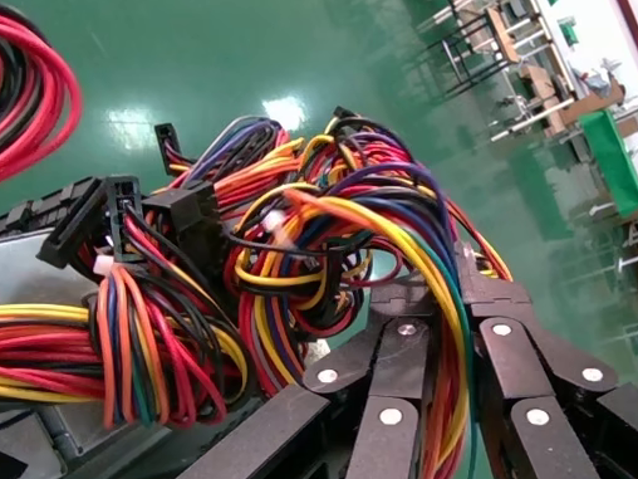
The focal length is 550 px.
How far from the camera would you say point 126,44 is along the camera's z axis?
5.599ft

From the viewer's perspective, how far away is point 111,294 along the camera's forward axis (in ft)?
0.44

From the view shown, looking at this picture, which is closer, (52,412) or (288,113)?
(52,412)

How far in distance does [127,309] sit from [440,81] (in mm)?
3754

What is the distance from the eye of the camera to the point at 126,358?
129 mm

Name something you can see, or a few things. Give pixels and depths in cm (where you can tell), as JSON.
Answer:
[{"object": "wires", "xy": [448, 340]}, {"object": "grey box", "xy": [6, 268], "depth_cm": 16.4}]

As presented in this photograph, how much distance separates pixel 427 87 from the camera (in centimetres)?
342.9

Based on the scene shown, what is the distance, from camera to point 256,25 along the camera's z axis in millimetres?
2257

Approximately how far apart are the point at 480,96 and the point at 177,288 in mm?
4384

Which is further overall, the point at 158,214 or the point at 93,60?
the point at 93,60

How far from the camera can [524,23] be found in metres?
3.85

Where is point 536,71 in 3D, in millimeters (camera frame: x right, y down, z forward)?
(1883, -1464, 4554)

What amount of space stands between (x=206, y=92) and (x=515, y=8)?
3.00 m

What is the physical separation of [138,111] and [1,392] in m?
1.64

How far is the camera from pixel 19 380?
127 millimetres

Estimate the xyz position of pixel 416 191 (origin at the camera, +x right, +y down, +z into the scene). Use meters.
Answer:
(0.025, -0.012, 0.137)

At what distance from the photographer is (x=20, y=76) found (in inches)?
4.31

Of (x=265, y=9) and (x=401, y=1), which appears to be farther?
(x=401, y=1)
